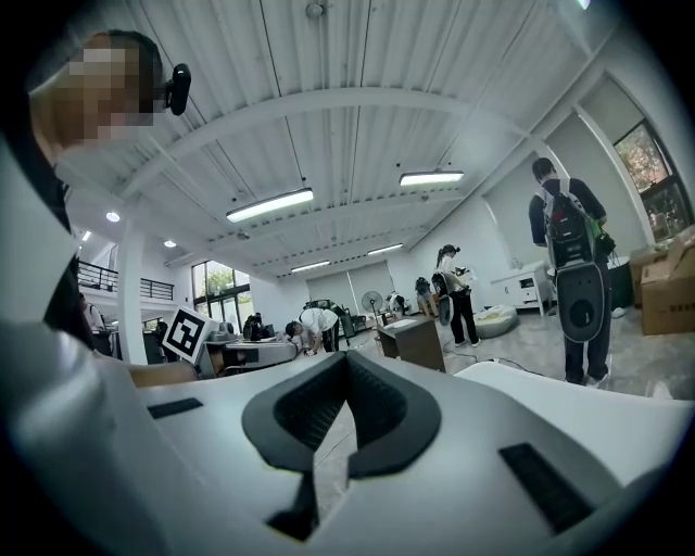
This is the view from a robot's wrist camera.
**How much greater is the camera distance to point (450, 335) than to point (457, 283)? (Unit: feet) Roughly is fine.**
2 ft

**Point (415, 200) is less than 21 ft from camera, true?
A. Yes
B. No**
A

**Let me check the distance from point (450, 335) to point (314, 179).
A. 22 ft
B. 11 ft
C. 6 ft
D. 3 ft**
B

**How far back from the lens is point (314, 179)?
A. 17 ft
B. 11 ft
C. 7 ft**
C

**Which is farther from the spot the photo was taken from, point (468, 229) or point (380, 210)?
A. point (380, 210)
B. point (468, 229)**
B

**What's the distance from my viewpoint to point (281, 228)?
A. 35 ft
B. 4 ft
C. 9 ft
D. 18 ft**
C

